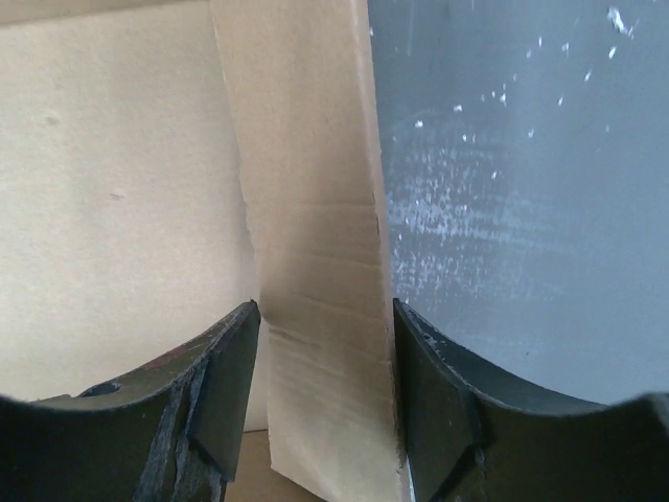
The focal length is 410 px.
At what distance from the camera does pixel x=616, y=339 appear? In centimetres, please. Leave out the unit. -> 18.2
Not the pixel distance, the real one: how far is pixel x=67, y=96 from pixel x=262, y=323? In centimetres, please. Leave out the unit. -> 11.4
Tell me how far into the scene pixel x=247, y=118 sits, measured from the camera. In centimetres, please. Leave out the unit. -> 13.7
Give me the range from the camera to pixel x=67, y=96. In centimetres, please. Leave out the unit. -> 15.2
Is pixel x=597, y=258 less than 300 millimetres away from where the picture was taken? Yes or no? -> Yes.
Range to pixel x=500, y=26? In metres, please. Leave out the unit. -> 0.151
